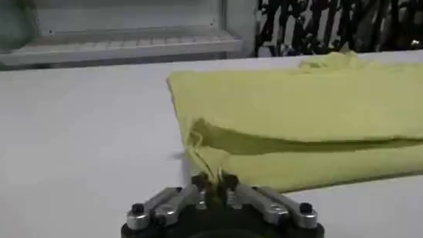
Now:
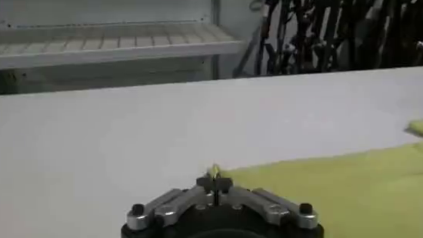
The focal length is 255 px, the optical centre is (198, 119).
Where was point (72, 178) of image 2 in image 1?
[101, 102]
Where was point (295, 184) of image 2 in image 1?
[238, 105]
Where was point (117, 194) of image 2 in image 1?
[127, 108]
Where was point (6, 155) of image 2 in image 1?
[61, 94]
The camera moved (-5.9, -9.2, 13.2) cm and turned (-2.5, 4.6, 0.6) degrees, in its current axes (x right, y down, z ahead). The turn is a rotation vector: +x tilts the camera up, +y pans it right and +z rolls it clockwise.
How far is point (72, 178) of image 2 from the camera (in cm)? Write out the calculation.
Same point in image 1: (101, 102)
Lens distortion: small
Without the rotation = (101, 102) rotated by (2.5, -4.6, -0.6) degrees = (76, 91)
Parallax in y = 91 − 178 = -87 px
Pixels from centre = 91 − 119 = -28 px
Depth = (focal length × move down − pixels from centre × move ahead) ÷ parallax = (255 × (-9.2) − (-28) × 13.2) ÷ (-87) = (-2346 − (-369.6)) ÷ (-87) = -1976.4 ÷ (-87) = 22.7 cm
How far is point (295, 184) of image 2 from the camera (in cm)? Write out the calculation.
Same point in image 1: (238, 105)
Lens distortion: small
Without the rotation = (238, 105) rotated by (2.5, -4.6, -0.6) degrees = (217, 94)
Parallax in y = 94 − 184 = -90 px
Pixels from centre = 94 − 119 = -25 px
Depth = (focal length × move down − pixels from centre × move ahead) ÷ parallax = (255 × (-9.2) − (-25) × 13.2) ÷ (-90) = (-2346 − (-330)) ÷ (-90) = -2016 ÷ (-90) = 22.4 cm
